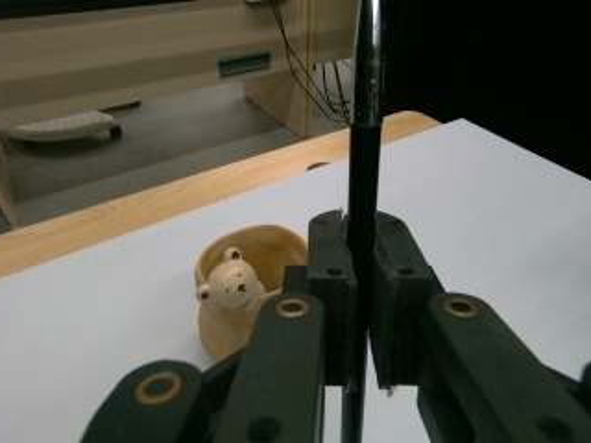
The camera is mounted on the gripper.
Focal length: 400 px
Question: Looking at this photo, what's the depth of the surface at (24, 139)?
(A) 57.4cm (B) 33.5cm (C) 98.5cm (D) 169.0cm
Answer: D

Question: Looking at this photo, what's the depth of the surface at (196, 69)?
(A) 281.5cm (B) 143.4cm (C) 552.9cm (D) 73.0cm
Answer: B

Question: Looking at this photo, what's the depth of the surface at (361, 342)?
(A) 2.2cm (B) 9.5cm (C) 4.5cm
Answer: B

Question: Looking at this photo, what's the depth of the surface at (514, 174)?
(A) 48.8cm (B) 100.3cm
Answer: A

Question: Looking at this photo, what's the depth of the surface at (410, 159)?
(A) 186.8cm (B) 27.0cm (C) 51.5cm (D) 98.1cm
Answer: C

